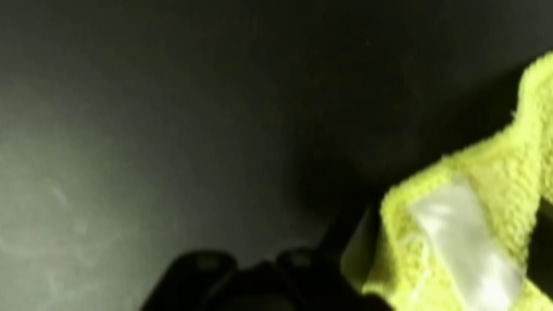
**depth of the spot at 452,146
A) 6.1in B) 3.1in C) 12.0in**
A

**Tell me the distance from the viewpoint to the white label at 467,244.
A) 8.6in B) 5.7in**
B

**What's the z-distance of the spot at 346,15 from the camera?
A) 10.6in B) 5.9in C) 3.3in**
B

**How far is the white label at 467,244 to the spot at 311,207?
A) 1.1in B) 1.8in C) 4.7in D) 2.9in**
B

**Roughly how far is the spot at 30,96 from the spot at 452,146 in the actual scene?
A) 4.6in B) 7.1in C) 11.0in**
A

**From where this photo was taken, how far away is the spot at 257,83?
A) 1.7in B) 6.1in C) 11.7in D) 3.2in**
B

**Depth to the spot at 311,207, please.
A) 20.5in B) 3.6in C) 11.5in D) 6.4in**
D

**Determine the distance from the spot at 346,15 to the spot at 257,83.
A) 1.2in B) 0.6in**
A

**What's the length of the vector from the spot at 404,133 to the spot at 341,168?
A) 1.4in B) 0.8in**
B

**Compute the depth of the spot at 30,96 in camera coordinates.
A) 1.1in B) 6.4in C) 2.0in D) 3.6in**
B

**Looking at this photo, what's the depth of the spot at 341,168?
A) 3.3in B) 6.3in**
B

